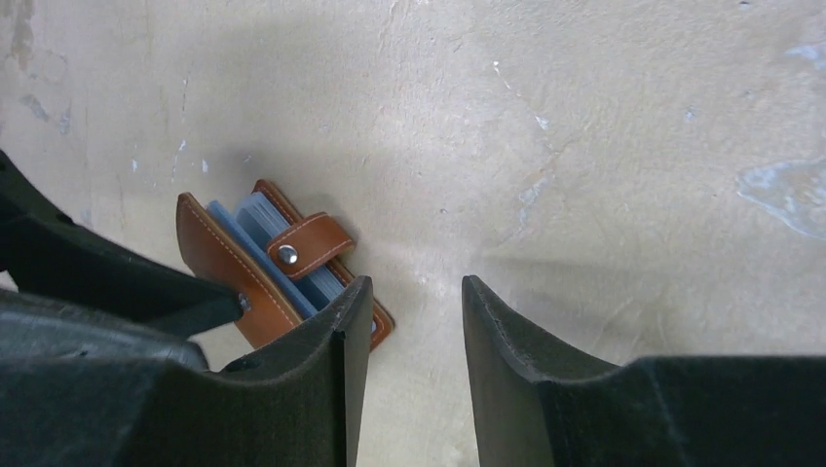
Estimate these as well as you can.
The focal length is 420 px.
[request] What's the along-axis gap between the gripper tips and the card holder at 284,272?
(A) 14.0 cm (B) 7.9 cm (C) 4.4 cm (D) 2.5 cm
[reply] D
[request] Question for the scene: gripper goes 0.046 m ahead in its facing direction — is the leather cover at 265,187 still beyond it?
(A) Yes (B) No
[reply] A
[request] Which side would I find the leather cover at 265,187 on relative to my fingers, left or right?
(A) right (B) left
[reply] B
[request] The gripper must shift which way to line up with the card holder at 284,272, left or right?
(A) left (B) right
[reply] A
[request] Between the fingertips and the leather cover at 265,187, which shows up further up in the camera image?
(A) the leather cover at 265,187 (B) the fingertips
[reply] A
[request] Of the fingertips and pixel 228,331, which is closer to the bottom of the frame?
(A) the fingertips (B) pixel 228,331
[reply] B
